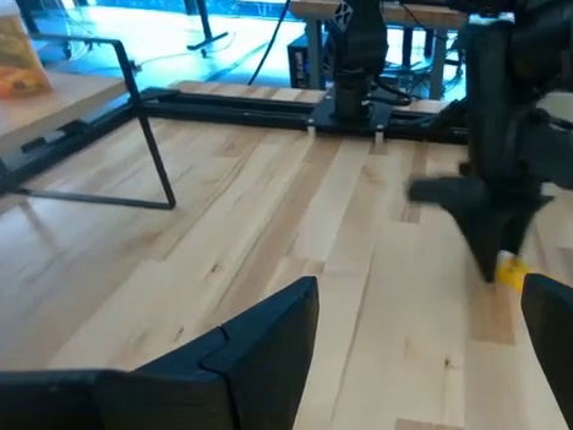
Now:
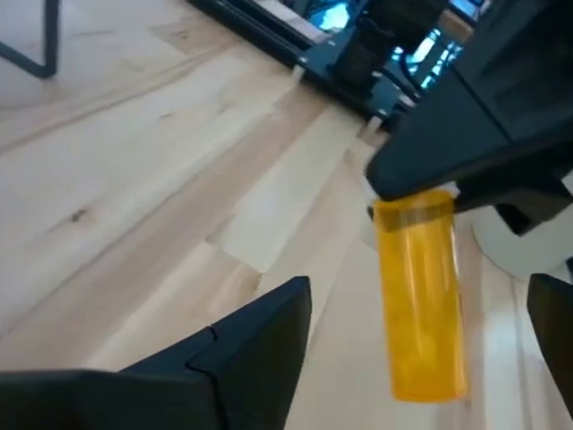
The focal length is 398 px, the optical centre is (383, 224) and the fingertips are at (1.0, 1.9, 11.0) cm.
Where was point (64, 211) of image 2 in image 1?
[206, 269]
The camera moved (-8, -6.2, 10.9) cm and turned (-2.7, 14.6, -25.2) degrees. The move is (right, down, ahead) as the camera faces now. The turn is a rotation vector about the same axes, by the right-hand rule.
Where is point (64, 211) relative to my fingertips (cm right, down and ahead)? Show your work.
Match in image 1: (206, 269)
Lens distortion: small
Corrected for the turn = (206, 269) rotated by (2.7, -14.6, 25.2) degrees = (70, 139)
Shift in y = 139 - 211 = -72 px
Pixels from centre = 139 - 224 = -85 px
Depth = (focal length * move down - pixels from centre * move ahead) / shift = (398 * (-6.2) - (-85) * 10.9) / (-72) = (-2467.6 - (-926.5)) / (-72) = -1541.1 / (-72) = 21.4 cm
Right of the camera: about -17.4 cm
Down from the camera: about -0.7 cm
From the fingertips = (right, down, depth) - fingertips = (-17.4, -0.7, 21.4) - (1.0, 1.9, 11.0) = (-18.4, -2.6, 10.4) cm
Between the fingers? no
